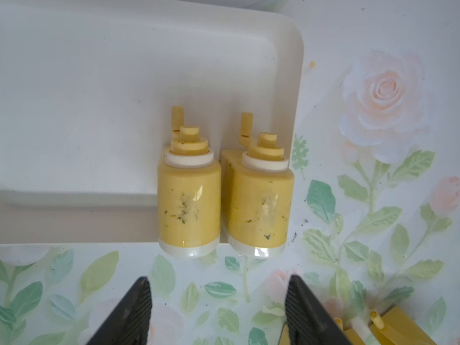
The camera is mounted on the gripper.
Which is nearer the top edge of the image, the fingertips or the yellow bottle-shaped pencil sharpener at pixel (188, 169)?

the yellow bottle-shaped pencil sharpener at pixel (188, 169)

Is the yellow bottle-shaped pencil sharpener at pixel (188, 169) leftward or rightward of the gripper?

left

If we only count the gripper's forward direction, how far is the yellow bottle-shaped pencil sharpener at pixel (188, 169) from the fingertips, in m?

0.082

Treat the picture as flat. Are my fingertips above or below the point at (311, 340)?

above

